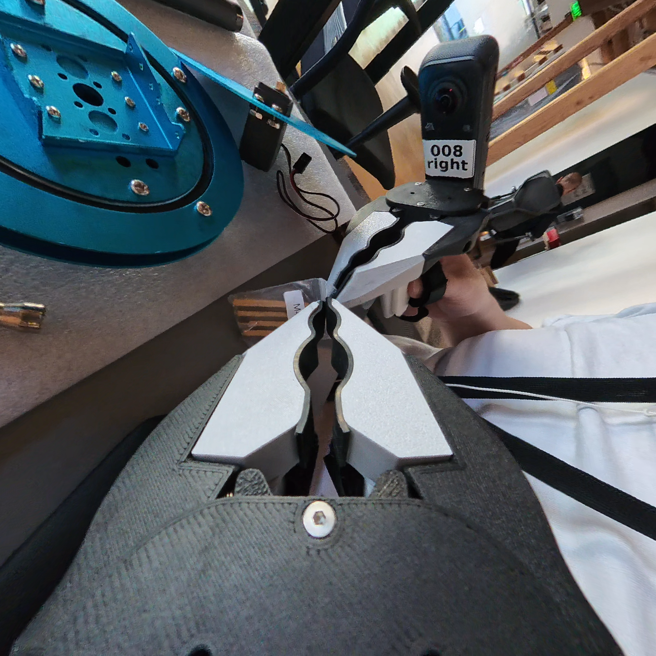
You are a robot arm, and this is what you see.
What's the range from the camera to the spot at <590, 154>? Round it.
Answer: 166 inches
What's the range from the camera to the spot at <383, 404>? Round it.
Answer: 3 inches
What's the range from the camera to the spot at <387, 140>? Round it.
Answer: 46 inches
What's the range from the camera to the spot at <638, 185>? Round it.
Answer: 166 inches
